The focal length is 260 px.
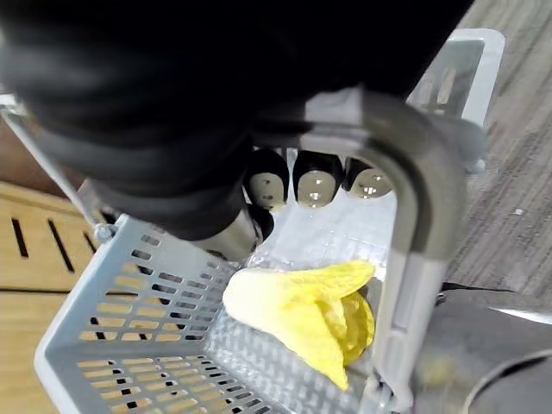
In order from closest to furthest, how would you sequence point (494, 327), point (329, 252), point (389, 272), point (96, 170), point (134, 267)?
point (96, 170) < point (389, 272) < point (494, 327) < point (134, 267) < point (329, 252)

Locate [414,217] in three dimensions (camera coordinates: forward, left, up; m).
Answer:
(0.065, -0.036, 0.000)

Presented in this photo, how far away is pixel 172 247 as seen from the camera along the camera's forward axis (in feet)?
0.933

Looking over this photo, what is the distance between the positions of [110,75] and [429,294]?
0.093 meters

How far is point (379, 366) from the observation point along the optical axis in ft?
0.366

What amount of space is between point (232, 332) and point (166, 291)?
109 mm

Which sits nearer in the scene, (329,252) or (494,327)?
(494,327)

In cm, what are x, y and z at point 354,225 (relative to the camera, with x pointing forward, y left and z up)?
(33.1, -10.8, -1.1)

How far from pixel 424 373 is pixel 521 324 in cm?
5.6

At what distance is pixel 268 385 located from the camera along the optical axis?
0.303m

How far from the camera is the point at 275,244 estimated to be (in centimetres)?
36.3

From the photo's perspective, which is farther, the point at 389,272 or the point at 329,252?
the point at 329,252

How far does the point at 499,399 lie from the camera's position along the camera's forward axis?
0.334ft

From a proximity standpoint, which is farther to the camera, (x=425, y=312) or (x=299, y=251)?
(x=299, y=251)

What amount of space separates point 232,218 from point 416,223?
51mm

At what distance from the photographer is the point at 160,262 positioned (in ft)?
0.920

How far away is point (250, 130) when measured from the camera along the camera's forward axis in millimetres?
60

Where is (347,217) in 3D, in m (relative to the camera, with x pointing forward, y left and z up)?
(0.336, -0.100, -0.001)

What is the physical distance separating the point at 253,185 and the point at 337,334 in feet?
0.756

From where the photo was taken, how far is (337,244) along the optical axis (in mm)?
335

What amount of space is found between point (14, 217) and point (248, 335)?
78.9 centimetres

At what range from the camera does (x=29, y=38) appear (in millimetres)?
39

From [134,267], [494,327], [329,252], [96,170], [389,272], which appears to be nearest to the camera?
[96,170]
